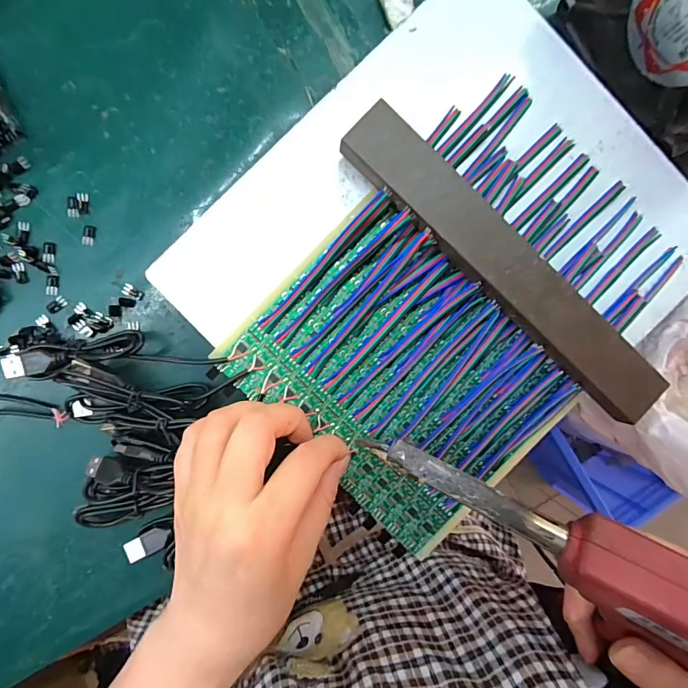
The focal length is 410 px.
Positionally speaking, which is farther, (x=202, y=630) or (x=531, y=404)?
(x=531, y=404)

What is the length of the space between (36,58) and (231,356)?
8.87 inches

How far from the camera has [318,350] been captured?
22.7 centimetres

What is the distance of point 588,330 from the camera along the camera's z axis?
0.715 feet

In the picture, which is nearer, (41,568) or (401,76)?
(401,76)

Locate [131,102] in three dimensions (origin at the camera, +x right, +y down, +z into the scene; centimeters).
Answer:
(-13.4, -15.2, 25.6)

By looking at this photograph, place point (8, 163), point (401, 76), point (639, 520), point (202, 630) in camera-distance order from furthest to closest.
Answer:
point (639, 520)
point (8, 163)
point (401, 76)
point (202, 630)

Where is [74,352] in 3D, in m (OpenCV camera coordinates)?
(-0.159, 0.005, 0.239)

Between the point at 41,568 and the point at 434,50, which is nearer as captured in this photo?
the point at 434,50

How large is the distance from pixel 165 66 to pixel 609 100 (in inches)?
10.36

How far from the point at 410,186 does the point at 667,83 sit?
158 mm

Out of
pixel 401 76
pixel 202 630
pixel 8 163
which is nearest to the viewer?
pixel 202 630

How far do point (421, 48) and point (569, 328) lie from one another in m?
0.170

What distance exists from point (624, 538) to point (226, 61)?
32.5 centimetres

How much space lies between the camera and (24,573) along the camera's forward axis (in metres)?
0.257

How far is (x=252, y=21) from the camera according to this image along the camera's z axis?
0.833 ft

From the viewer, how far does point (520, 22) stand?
0.749 feet

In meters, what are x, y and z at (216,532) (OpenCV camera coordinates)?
(-0.053, 0.079, 0.171)

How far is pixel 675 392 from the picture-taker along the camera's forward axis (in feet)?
2.130

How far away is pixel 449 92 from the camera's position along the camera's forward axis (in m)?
0.226

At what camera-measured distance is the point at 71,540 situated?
26.0 cm

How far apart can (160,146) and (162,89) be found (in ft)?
0.117

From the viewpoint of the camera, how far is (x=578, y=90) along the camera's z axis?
0.748 ft
